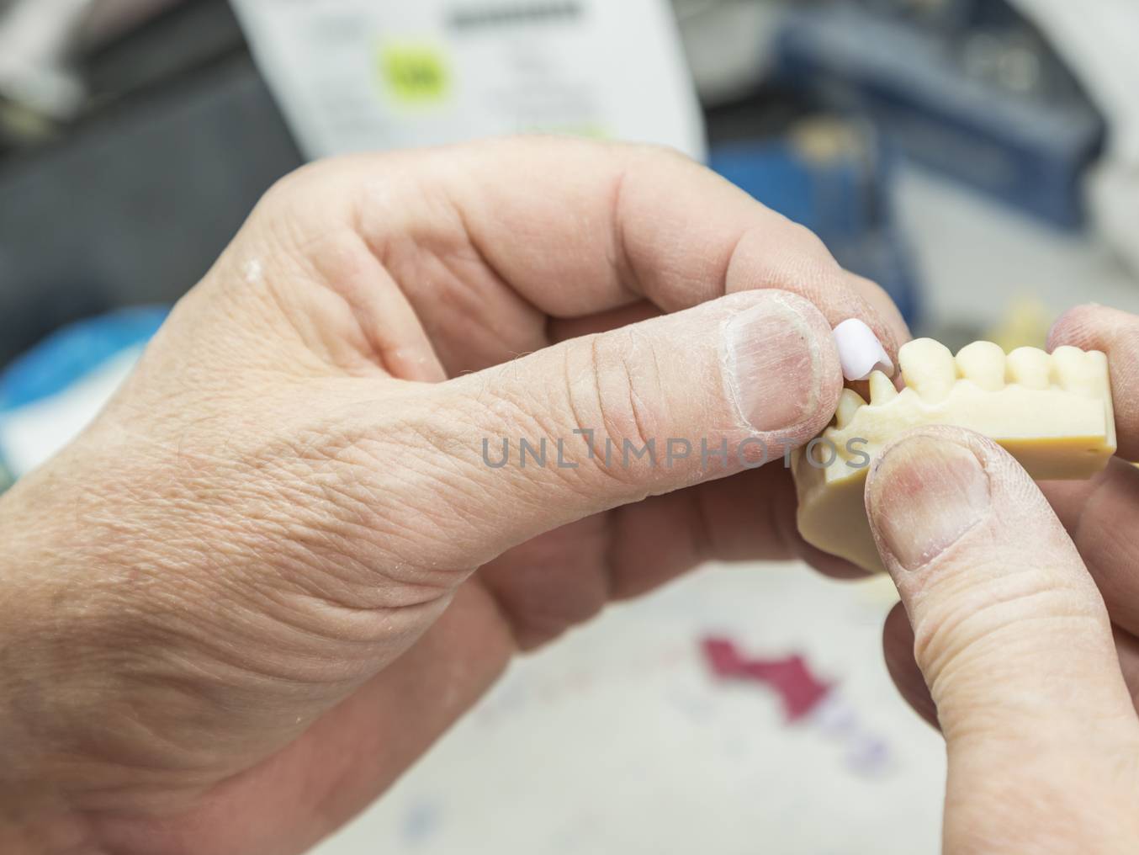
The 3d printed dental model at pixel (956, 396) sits 223 mm from the camera.
